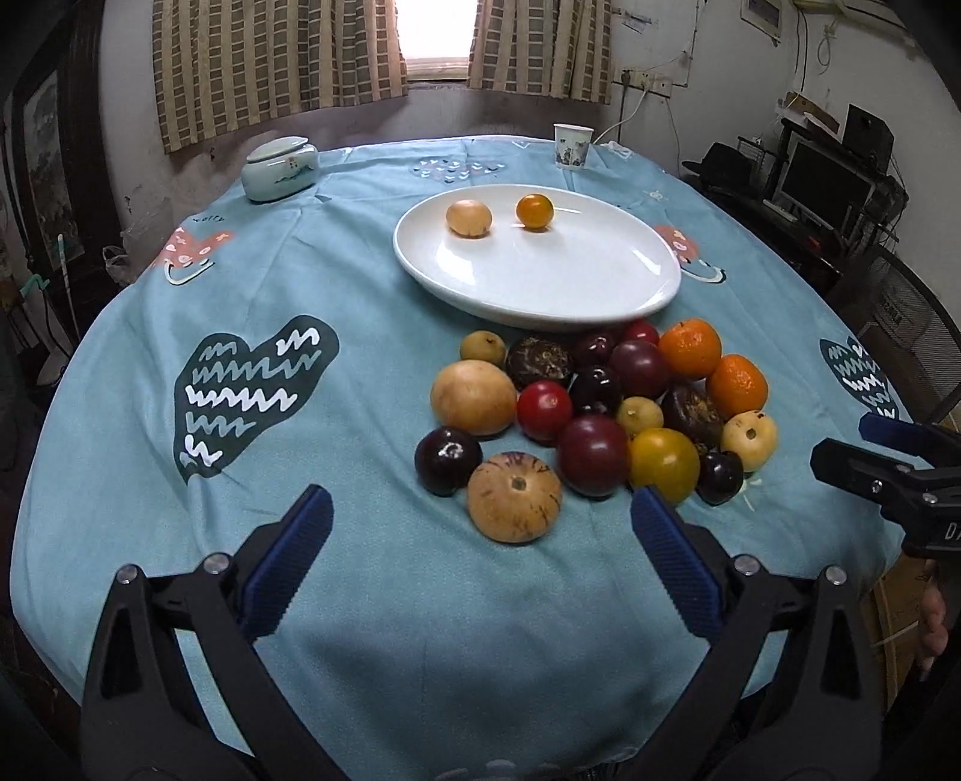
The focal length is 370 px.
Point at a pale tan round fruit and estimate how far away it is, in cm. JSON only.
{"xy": [469, 217], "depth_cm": 33.1}
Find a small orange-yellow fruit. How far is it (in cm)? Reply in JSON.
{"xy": [535, 211], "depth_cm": 35.0}
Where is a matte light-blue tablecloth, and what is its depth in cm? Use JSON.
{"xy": [373, 601], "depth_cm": 13.6}
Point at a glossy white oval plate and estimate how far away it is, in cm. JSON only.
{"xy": [541, 283], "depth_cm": 29.8}
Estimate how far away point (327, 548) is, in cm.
15.2
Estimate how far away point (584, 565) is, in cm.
15.0
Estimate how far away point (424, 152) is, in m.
0.601
